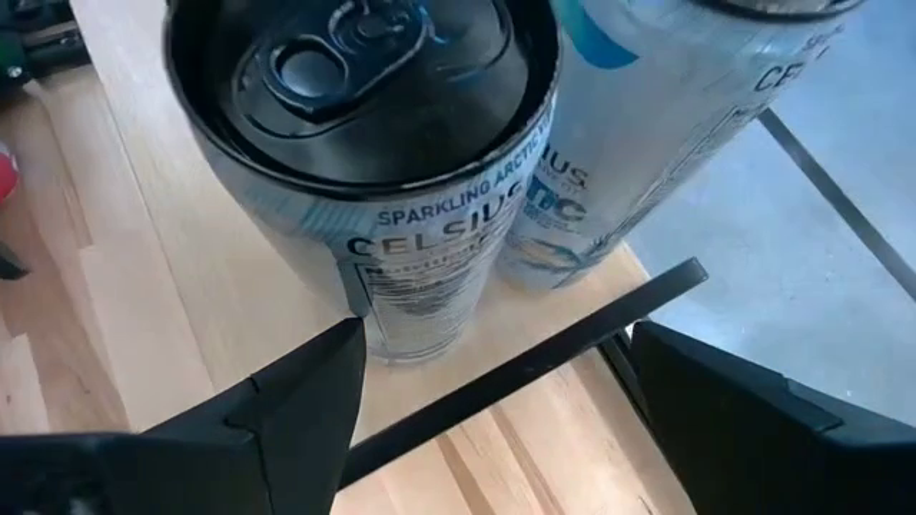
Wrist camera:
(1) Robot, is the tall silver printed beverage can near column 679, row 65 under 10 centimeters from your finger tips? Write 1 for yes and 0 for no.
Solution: 1
